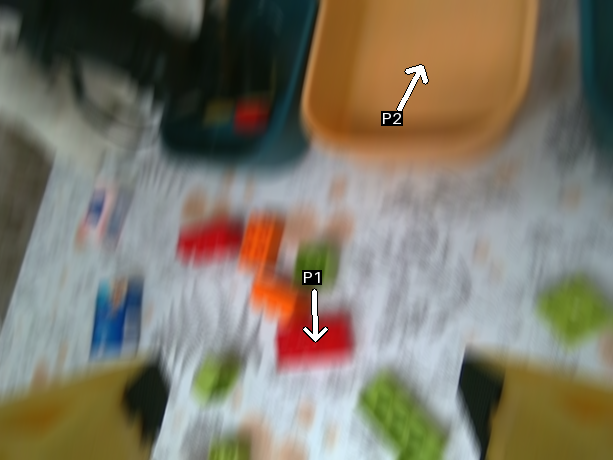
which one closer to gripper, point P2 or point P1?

The closer one is point P1.

